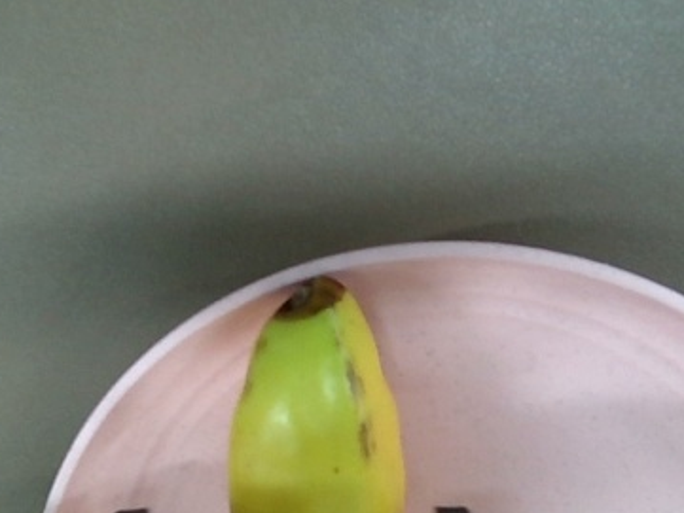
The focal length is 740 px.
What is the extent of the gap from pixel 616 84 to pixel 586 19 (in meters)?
0.015

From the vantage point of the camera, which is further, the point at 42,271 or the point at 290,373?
the point at 42,271

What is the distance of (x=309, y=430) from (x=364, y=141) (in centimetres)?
6.7

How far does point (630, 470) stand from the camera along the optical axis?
0.169 meters

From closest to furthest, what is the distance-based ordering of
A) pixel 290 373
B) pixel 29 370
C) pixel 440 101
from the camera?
pixel 290 373 → pixel 440 101 → pixel 29 370

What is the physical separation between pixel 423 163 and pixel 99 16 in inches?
3.24

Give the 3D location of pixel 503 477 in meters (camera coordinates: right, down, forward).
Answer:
(0.038, 0.053, 0.173)

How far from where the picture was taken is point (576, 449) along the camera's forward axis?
6.67 inches

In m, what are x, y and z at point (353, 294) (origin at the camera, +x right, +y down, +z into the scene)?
(0.003, 0.009, 0.164)

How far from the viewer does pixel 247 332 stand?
0.536ft

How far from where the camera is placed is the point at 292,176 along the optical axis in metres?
0.171

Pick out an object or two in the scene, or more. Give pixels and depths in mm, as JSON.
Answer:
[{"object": "pink plate", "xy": [639, 442], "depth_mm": 167}]

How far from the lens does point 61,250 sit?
181 mm

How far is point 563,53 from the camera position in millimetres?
159

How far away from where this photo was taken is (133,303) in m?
0.181

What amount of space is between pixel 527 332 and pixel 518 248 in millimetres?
22

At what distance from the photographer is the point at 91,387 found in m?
0.187

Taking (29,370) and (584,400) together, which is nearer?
(584,400)
